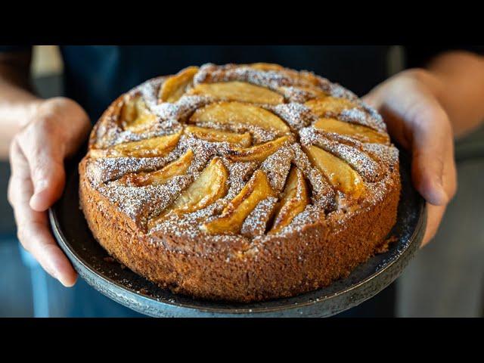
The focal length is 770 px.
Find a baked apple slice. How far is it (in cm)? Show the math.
Pixel: (239, 116)
Edge pixels: (195, 111), (288, 126)
Apparent size = sqrt((288 - 195)**2 + (126 - 111)**2) = 94 px
Real size ~ 7.5 cm
Depth = focal length * real size / apparent size = 770 * 7.5 / 94 = 61.4 cm
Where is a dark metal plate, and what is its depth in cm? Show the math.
Pixel: (182, 305)
Edge pixels: (73, 265), (406, 262)
Apparent size = sqrt((406 - 73)**2 + (265 - 262)**2) = 333 px
Real size ~ 23.4 cm
Depth = focal length * real size / apparent size = 770 * 23.4 / 333 = 54.1 cm
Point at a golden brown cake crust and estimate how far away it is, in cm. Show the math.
Pixel: (238, 252)
Edge pixels: (82, 205), (399, 193)
Apparent size = sqrt((399 - 82)**2 + (205 - 193)**2) = 317 px
Real size ~ 22.4 cm
Depth = focal length * real size / apparent size = 770 * 22.4 / 317 = 54.4 cm
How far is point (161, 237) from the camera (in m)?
0.527
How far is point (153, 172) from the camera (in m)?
0.569
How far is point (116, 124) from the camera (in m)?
0.621
